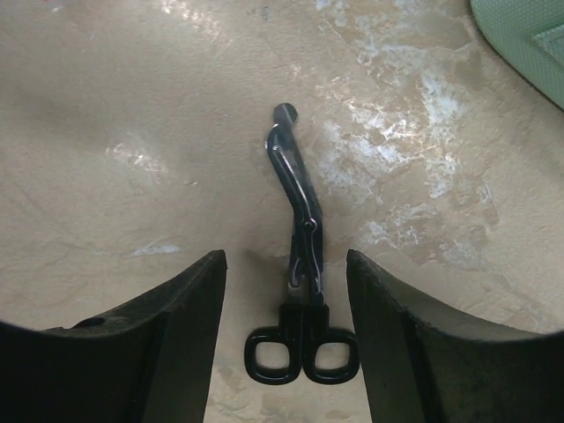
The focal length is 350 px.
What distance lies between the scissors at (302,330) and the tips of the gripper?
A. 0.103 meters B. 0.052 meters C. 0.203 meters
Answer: B
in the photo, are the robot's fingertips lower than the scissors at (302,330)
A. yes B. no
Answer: B
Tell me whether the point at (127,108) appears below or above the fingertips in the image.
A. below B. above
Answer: B
